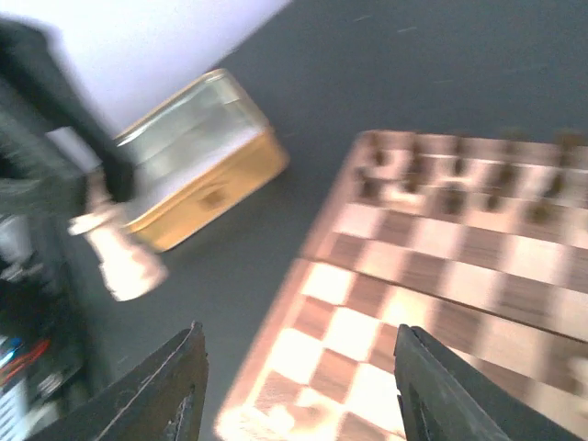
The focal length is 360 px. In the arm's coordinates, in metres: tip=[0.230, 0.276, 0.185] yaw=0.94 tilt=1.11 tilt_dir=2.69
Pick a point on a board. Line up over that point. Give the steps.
Board: at (494, 282)
Where the gripper would land: (390, 421)
Offset right in the picture ≈ 0.079 m
Offset up in the picture ≈ 0.075 m
Picture right, in the arm's axes = (cos(yaw), sin(yaw)) = (cos(0.94), sin(0.94)) = (0.590, 0.808)
Picture up, in the arm's axes = (-sin(yaw), cos(yaw)) = (-0.808, 0.590)
Move = offset right × picture right + offset up × picture up = 0.079 × (0.590, 0.808) + 0.075 × (-0.808, 0.590) = (-0.014, 0.108) m
Goal = tip + move = (0.230, 0.276) + (-0.014, 0.108) = (0.216, 0.384) m
Length of the move = √((-0.014)² + 0.108²) = 0.109 m
Lined up before the move (within 0.02 m)? 0.109 ≥ 0.02, so no
